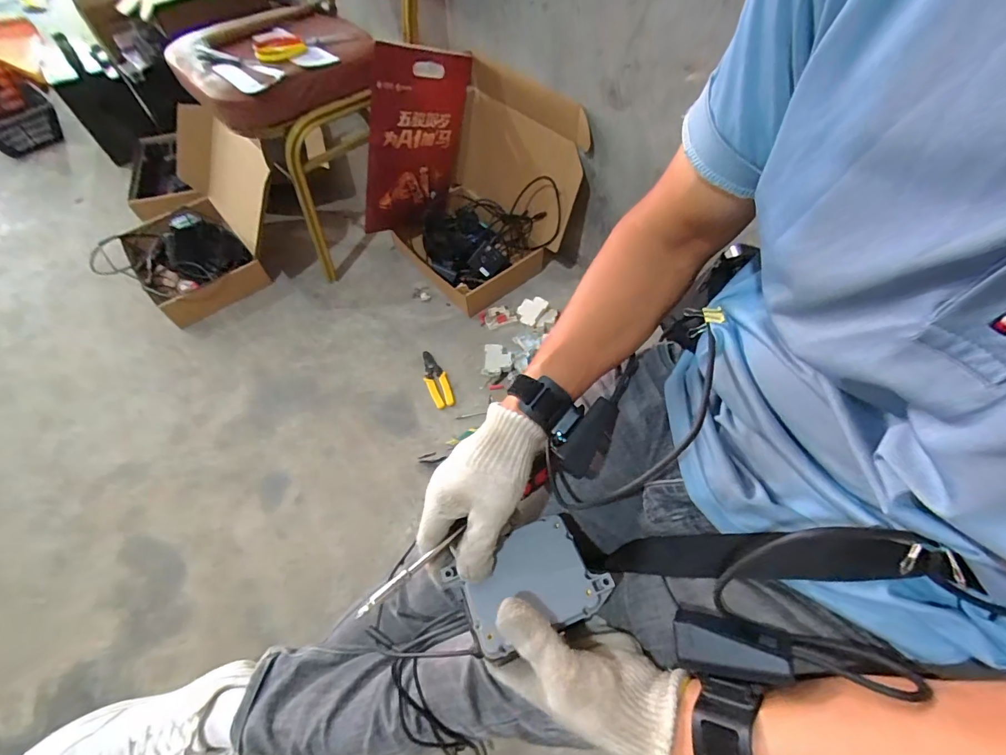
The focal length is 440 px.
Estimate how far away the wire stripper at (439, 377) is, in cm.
103.9
